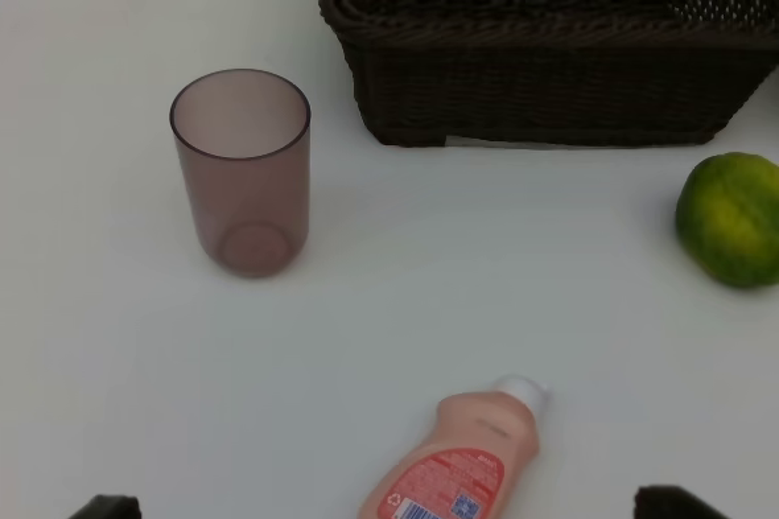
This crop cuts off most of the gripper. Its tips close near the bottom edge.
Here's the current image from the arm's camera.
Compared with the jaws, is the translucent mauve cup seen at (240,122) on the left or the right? Left.
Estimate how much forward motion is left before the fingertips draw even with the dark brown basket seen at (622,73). 39.0cm.
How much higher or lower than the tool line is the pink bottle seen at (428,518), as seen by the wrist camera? 14.2cm down.
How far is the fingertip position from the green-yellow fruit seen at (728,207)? 39.4cm.
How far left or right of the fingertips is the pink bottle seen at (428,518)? 2.7cm to the right.
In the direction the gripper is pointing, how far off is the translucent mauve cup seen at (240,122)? 34.4cm.
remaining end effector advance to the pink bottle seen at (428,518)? 18.9cm.
